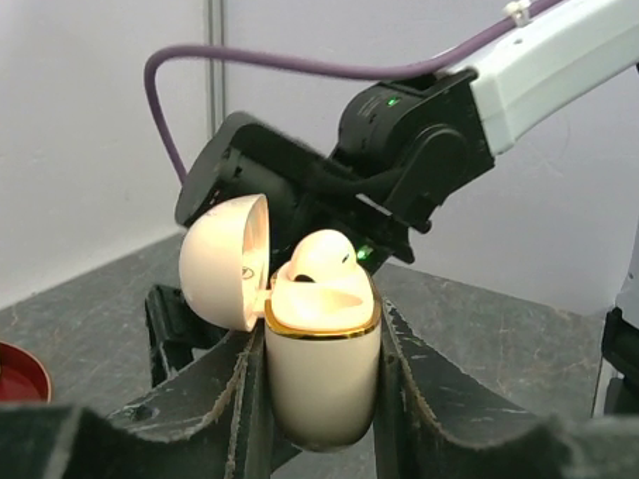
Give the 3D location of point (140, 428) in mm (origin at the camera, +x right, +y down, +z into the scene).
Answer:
(-22, 23, 68)

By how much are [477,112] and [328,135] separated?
2.184 feet

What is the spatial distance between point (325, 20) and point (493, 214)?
409 mm

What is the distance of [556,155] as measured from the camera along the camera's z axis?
770mm

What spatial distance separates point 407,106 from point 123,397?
1.472ft

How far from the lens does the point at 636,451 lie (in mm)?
32

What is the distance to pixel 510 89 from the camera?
300mm

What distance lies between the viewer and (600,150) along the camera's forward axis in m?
0.739

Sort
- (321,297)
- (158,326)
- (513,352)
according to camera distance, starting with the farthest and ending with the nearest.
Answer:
(513,352) > (158,326) > (321,297)

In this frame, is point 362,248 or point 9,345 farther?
point 9,345

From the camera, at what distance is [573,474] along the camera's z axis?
3.3 centimetres

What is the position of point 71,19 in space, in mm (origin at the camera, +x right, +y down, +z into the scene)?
(-341, -303, 760)

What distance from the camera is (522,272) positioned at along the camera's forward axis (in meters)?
0.844

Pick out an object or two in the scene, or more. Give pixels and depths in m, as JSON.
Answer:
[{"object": "case", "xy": [323, 365], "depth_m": 0.096}]

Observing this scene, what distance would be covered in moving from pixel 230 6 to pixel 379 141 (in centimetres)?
78.9

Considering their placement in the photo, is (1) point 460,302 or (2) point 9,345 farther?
(1) point 460,302

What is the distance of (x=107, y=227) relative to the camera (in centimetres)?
89.9

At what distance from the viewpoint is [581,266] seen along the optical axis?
0.796 metres
